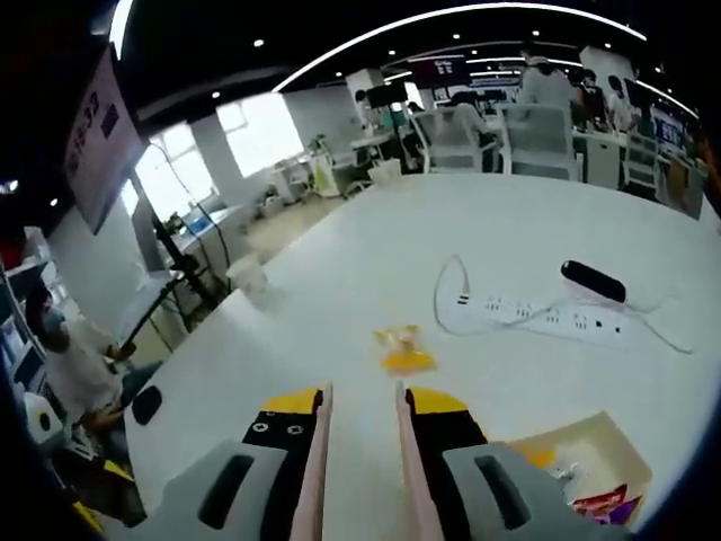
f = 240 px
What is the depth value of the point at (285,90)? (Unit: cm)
397.3 cm.

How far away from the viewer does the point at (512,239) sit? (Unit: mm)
370 mm.

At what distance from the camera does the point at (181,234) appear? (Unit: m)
1.888 m.

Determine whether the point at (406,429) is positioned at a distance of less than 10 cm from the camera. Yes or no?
Yes.

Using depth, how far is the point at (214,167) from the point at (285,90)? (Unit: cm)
248.5 cm.

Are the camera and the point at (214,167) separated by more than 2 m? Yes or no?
Yes.

